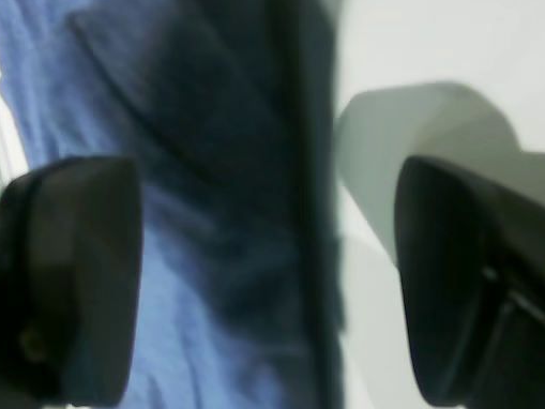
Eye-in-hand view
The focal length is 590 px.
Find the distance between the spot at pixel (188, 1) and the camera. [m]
Around 0.164 metres
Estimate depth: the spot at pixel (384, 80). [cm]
Around 14.2 centimetres
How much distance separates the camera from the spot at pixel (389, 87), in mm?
Around 142 millimetres
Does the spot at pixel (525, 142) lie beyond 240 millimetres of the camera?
Nope
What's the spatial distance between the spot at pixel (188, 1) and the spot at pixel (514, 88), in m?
Around 0.093 metres
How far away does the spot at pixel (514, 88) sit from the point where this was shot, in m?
Around 0.110 metres
